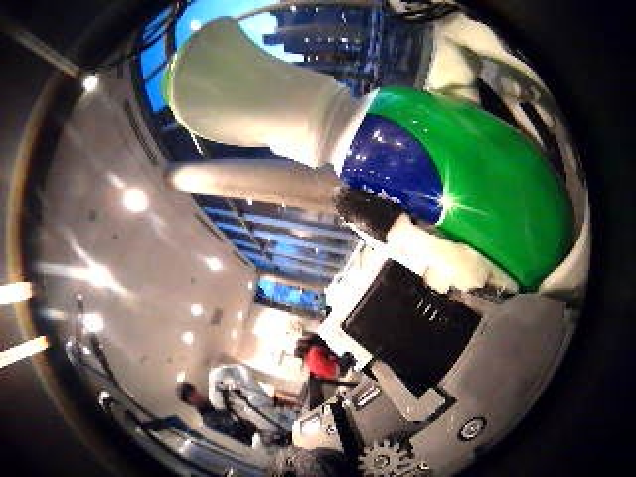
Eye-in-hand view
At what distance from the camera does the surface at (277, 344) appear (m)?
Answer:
5.18 m
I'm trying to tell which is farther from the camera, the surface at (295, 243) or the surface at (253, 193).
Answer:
The surface at (295, 243)
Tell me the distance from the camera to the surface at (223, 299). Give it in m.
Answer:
4.62 m
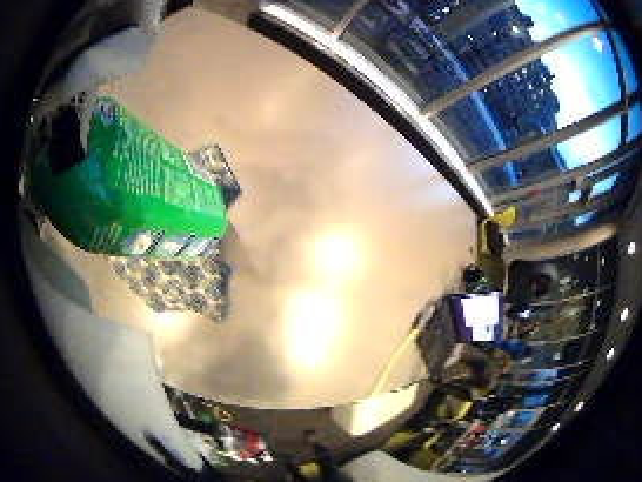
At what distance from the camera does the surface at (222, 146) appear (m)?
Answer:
0.30 m
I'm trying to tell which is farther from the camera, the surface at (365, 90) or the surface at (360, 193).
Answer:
The surface at (365, 90)
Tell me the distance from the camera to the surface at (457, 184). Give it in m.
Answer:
1.95 m
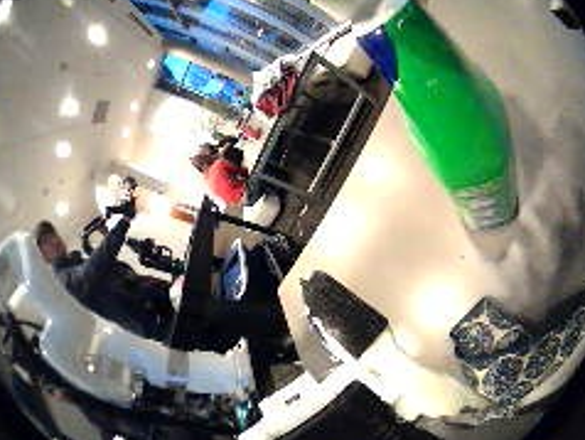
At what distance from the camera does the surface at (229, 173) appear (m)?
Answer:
1.73 m
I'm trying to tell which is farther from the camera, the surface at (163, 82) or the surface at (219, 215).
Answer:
The surface at (163, 82)
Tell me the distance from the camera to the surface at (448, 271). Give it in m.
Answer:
0.17 m
